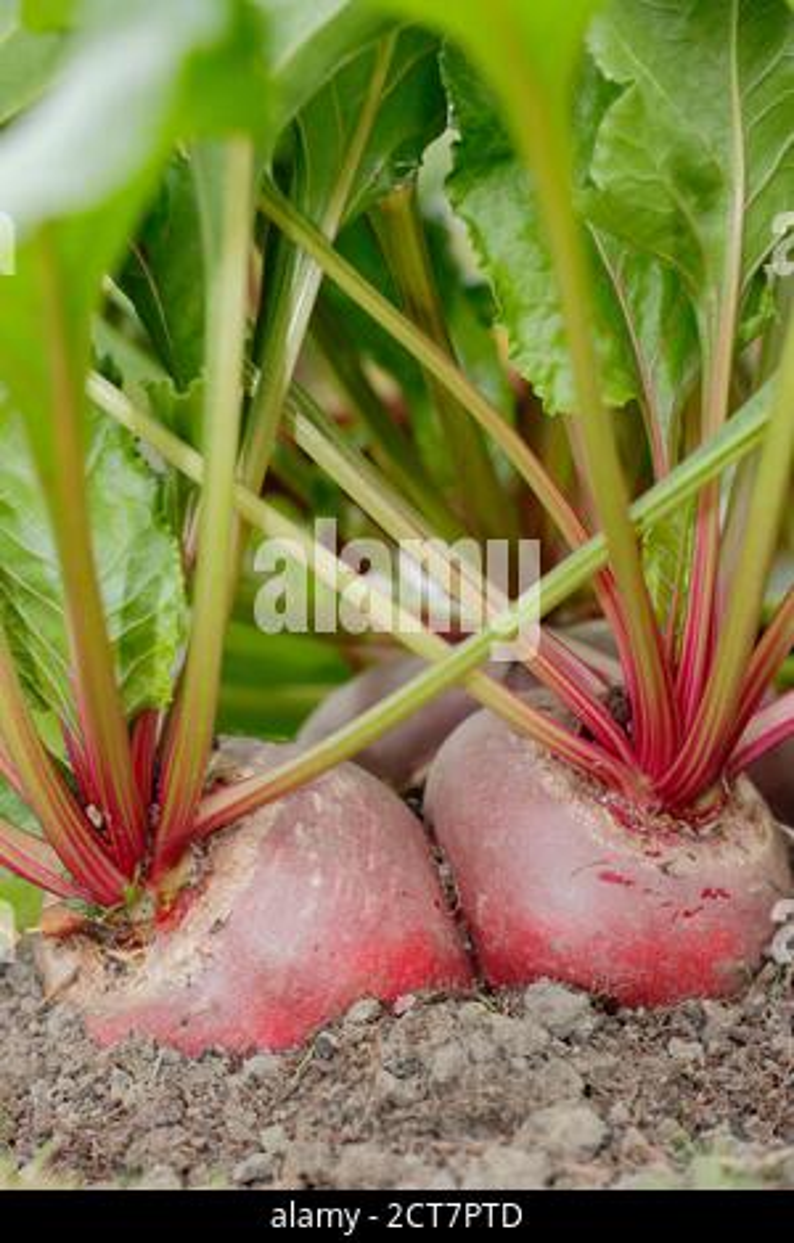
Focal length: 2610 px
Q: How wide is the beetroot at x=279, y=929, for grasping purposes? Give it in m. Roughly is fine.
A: 0.10 m
